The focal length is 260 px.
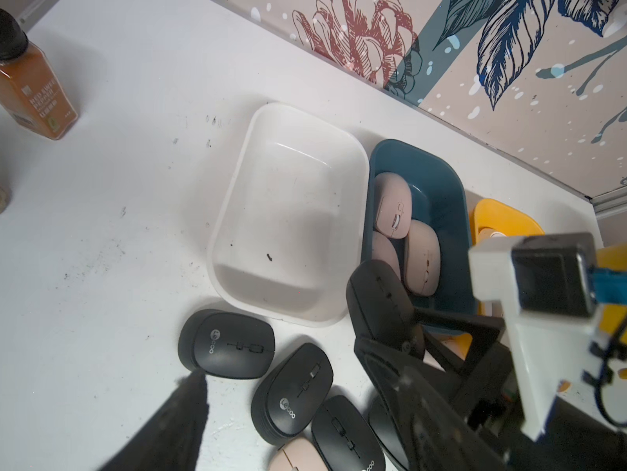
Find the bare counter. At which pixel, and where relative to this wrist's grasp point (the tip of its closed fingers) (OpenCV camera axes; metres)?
(90,265), offset (-0.224, -0.020, 0.164)

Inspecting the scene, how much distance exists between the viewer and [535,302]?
0.134 meters

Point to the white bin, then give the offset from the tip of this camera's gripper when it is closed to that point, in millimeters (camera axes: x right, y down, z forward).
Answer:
[285,211], offset (-34, -80, 262)

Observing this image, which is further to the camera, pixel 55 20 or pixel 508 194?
pixel 508 194

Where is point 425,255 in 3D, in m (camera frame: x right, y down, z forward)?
(0.164, 0.027, 0.397)

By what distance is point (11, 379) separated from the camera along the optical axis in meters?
0.216

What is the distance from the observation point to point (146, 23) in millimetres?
371

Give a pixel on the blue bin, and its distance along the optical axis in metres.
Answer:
[415,163], 0.422 metres

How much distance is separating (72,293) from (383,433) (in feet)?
1.154

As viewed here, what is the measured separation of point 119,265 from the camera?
0.270 metres

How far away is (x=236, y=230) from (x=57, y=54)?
30.3 centimetres

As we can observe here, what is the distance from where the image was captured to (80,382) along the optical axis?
232 mm

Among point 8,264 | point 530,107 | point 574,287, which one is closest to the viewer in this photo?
point 574,287

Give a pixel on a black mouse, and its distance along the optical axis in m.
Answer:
(375, 298), 0.213 m

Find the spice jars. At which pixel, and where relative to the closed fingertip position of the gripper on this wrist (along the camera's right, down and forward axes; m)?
[25, 86], offset (-0.253, -0.173, 0.125)

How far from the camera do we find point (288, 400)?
26.6 centimetres

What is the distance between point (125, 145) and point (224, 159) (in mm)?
116

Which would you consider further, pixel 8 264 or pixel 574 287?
pixel 8 264

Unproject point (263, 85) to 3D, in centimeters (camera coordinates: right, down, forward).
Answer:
(-8.1, -22.5, 41.7)

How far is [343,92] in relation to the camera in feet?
1.578

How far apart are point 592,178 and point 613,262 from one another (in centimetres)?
33.8

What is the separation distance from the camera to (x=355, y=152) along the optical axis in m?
0.369
